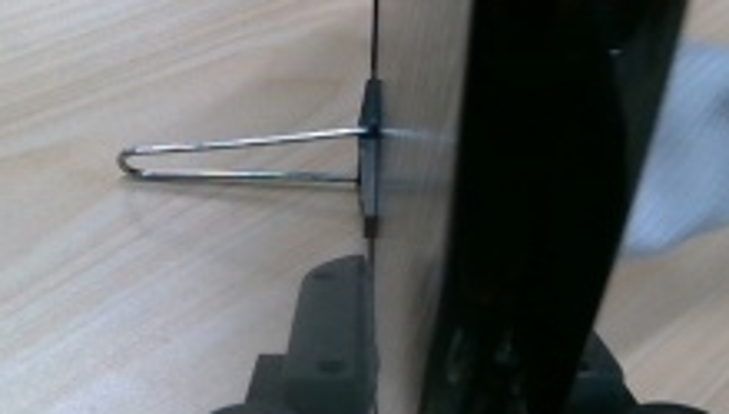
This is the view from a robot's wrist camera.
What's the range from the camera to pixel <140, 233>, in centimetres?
About 20.5 centimetres.
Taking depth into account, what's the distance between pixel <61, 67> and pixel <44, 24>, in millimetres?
About 17 millimetres.
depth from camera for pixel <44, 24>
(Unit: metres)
About 0.230 metres.
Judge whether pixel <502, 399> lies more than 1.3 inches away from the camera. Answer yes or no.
Yes.
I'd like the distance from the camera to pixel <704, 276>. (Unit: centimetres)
About 24.1 centimetres.
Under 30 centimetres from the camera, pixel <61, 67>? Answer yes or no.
Yes.
